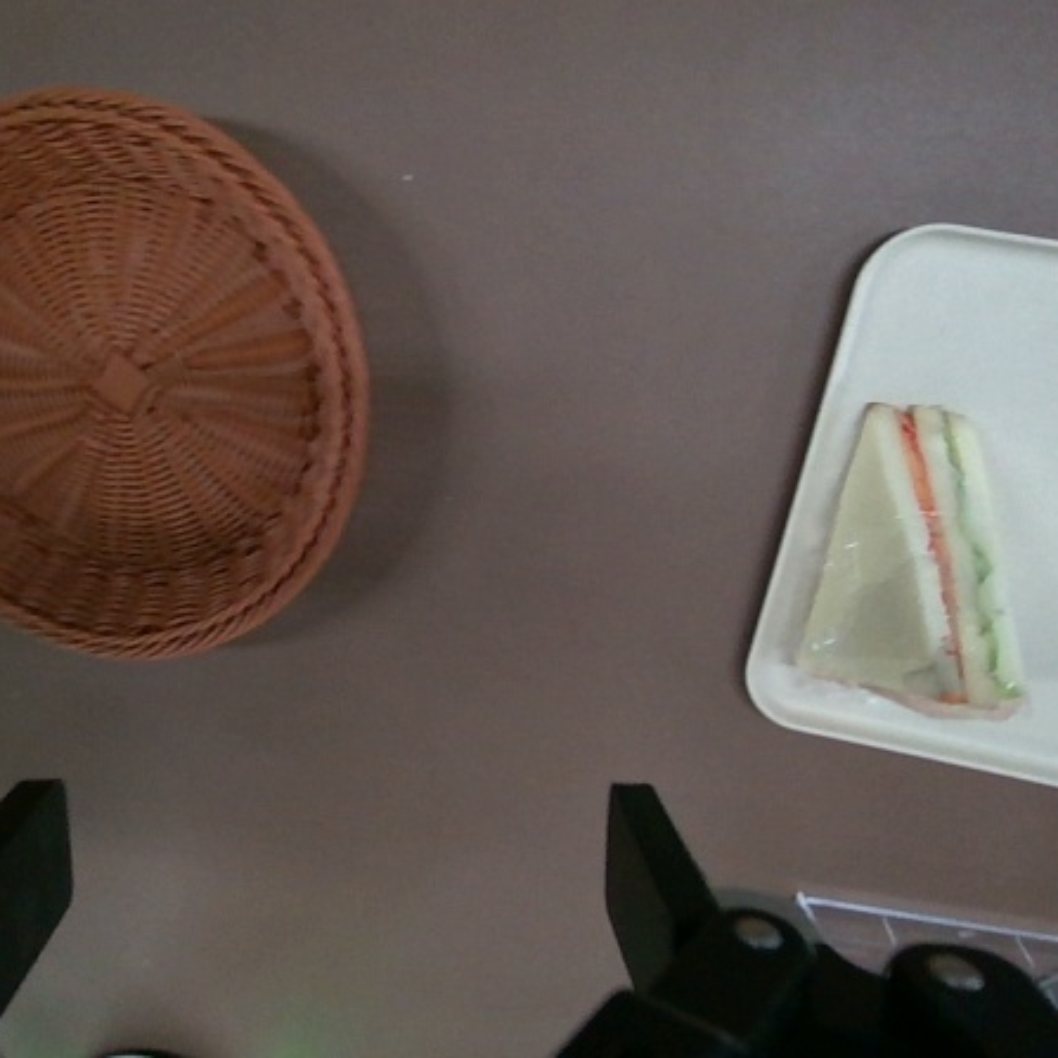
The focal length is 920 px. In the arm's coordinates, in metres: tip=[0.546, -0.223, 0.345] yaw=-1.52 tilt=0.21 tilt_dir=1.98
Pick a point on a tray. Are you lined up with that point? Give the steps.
Tray: pixel (1030, 334)
Going straight down, the gripper lands at: (512, 449)
Gap right in the image ≈ 0.243 m
Gap up in the image ≈ 0.062 m
Image right, in the arm's axes = (cos(yaw), sin(yaw)) = (cos(-1.52), sin(-1.52)) = (0.051, -0.999)
Image up, in the arm's axes = (-sin(yaw), cos(yaw)) = (0.999, 0.051)
Move = gap right × image right + gap up × image up = 0.243 × (0.051, -0.999) + 0.062 × (0.999, 0.051) = (0.074, -0.240) m
Target = tip + move = (0.546, -0.223) + (0.074, -0.240) = (0.620, -0.463) m
Distance to move = √(0.074² + (-0.240)²) = 0.251 m
Lined up (within 0.02 m)? 0.251 ≥ 0.02, so no
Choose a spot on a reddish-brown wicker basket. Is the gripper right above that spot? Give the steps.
Reddish-brown wicker basket: pixel (110, 401)
Going straight down, the gripper lands at: (512, 449)
Gap right in the image ≈ -0.222 m
Gap up in the image ≈ 0.025 m
Image right, in the arm's axes = (cos(yaw), sin(yaw)) = (cos(-1.52), sin(-1.52)) = (0.051, -0.999)
Image up, in the arm's axes = (-sin(yaw), cos(yaw)) = (0.999, 0.051)
Move = gap right × image right + gap up × image up = -0.222 × (0.051, -0.999) + 0.025 × (0.999, 0.051) = (0.014, 0.223) m
Target = tip + move = (0.546, -0.223) + (0.014, 0.223) = (0.560, 0.000) m
Distance to move = √(0.014² + 0.223²) = 0.223 m
Lined up (within 0.02 m)? 0.223 ≥ 0.02, so no
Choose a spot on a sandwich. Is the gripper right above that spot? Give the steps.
Sandwich: pixel (910, 621)
Going straight down, the gripper lands at: (512, 449)
Gap right in the image ≈ 0.179 m
Gap up in the image ≈ -0.056 m
Image right, in the arm's axes = (cos(yaw), sin(yaw)) = (cos(-1.52), sin(-1.52)) = (0.051, -0.999)
Image up, in the arm's axes = (-sin(yaw), cos(yaw)) = (0.999, 0.051)
Move = gap right × image right + gap up × image up = 0.179 × (0.051, -0.999) + (-0.056) × (0.999, 0.051) = (-0.047, -0.182) m
Target = tip + move = (0.546, -0.223) + (-0.047, -0.182) = (0.499, -0.405) m
Distance to move = √((-0.047)² + (-0.182)²) = 0.188 m
Lined up (within 0.02 m)? 0.188 ≥ 0.02, so no
